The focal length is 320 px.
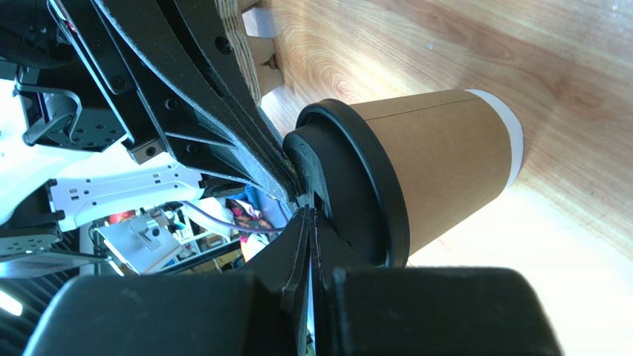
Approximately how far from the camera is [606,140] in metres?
0.126

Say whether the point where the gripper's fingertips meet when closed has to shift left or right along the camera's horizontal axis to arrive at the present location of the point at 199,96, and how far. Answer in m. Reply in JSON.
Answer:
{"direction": "left", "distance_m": 0.051}

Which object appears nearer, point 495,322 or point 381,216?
point 495,322

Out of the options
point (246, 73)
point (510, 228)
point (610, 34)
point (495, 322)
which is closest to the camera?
point (495, 322)

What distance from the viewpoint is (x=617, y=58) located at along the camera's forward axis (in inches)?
4.52

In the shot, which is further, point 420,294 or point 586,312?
point 586,312

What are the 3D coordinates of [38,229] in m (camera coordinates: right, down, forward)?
(-0.340, 0.067, 0.392)

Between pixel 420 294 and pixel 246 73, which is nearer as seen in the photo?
pixel 420 294

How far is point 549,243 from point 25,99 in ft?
1.258

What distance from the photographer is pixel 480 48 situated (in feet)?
0.529

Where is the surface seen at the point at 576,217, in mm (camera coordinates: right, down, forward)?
(121, 19, 145)

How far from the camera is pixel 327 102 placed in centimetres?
13.6

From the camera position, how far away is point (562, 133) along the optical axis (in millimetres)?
139

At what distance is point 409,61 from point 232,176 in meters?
0.136

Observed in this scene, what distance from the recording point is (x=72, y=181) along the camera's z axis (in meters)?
0.427

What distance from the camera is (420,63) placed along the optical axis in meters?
0.201

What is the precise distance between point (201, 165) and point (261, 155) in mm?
53

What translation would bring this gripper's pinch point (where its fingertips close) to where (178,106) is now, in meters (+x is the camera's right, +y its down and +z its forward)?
(-0.073, -0.056, 0.025)

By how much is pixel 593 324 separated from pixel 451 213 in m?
0.098

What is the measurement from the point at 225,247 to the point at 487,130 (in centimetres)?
465.1

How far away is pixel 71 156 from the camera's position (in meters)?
0.305

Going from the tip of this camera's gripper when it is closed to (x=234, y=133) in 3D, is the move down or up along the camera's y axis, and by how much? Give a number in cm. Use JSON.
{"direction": "up", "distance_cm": 3.8}

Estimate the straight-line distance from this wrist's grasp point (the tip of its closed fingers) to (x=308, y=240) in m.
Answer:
0.044

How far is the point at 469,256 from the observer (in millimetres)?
219

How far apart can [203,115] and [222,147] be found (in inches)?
0.80

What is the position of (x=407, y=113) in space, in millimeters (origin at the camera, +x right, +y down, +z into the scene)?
(41, -27, 138)

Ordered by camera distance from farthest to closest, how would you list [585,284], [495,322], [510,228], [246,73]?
1. [246,73]
2. [510,228]
3. [585,284]
4. [495,322]
